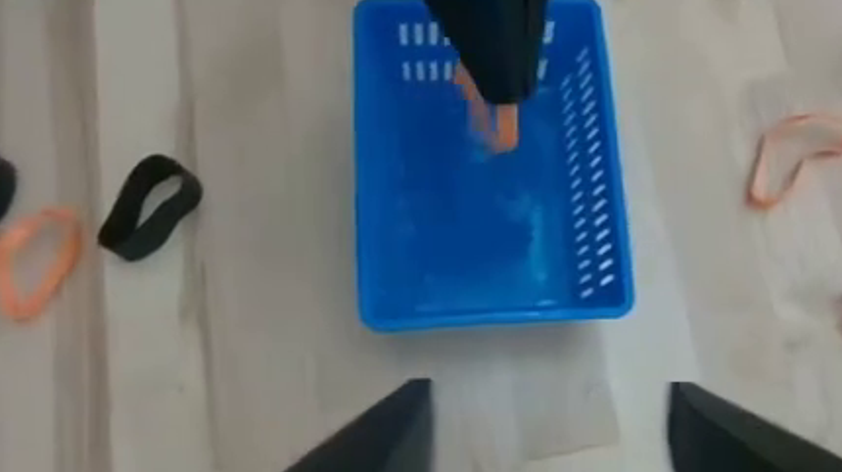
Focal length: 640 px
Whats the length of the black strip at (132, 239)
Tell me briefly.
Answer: Lengthwise, the black strip at (132, 239) comes in at around 5.1 cm.
